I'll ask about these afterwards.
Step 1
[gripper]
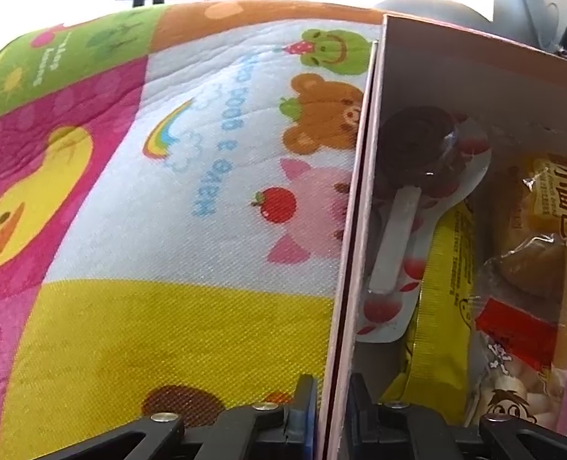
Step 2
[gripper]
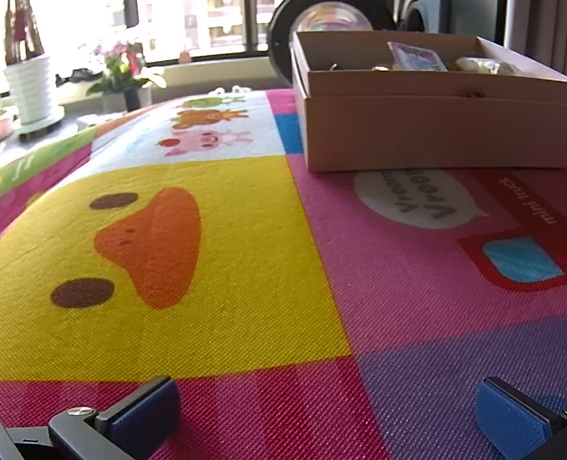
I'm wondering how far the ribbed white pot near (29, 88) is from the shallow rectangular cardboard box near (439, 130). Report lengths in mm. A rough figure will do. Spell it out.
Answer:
Two thousand four hundred eighty-seven millimetres.
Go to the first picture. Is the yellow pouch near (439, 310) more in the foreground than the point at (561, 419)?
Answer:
No.
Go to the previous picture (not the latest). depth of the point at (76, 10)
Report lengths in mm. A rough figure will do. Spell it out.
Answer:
One thousand two hundred eighty-two millimetres.
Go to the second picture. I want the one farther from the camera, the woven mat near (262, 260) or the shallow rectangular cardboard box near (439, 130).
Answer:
The shallow rectangular cardboard box.
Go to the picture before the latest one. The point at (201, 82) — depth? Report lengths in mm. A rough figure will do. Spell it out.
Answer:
Two hundred eighty-three millimetres.
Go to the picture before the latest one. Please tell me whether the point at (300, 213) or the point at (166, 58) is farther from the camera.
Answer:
The point at (166, 58).
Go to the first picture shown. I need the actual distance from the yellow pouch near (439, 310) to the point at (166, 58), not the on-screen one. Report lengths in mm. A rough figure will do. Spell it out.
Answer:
Two hundred fifty-five millimetres.
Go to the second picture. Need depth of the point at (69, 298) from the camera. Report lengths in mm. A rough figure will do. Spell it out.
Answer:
Two hundred one millimetres.
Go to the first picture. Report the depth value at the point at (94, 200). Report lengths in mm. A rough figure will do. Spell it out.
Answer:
Two hundred thirty-four millimetres.
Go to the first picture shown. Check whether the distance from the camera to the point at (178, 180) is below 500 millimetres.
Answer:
Yes.
